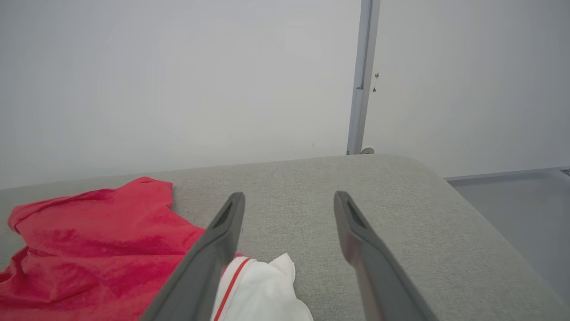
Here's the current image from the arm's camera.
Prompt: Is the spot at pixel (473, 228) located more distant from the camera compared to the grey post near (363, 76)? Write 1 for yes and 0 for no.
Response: 0

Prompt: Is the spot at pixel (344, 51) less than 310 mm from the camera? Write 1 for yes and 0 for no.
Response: 0

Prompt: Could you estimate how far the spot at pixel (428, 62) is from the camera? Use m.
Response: 0.62 m

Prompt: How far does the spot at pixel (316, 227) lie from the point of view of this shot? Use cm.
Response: 31 cm

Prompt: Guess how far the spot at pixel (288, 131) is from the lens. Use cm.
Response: 62 cm

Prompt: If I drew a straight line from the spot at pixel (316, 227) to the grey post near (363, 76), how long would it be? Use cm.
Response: 47 cm

